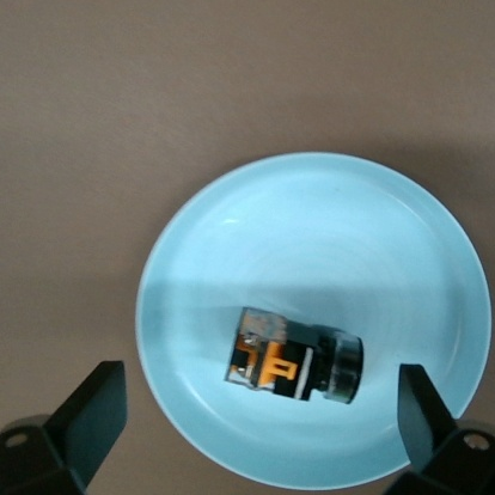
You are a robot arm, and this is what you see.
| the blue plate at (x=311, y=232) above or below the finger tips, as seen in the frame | above |
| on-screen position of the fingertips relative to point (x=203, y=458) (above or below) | above |
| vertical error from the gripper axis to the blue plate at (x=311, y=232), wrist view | up by 4.4 centimetres |
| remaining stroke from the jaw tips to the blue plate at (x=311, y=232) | 9.1 centimetres |
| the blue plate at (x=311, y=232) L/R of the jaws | right |
